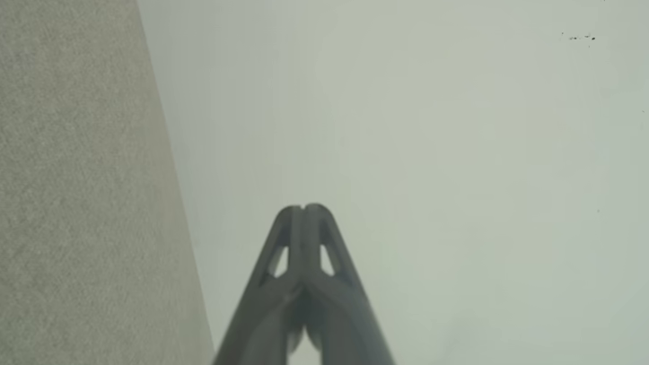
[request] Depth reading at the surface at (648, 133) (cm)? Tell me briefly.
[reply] 64.4 cm from the camera.
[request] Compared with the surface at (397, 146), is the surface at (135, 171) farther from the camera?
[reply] No
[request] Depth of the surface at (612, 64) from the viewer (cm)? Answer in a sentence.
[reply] I'd estimate 59.0 cm.
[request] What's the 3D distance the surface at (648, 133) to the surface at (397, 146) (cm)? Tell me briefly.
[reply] Close to 37.4 cm.
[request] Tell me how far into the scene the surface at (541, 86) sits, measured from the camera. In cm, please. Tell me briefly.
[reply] Close to 61.2 cm.
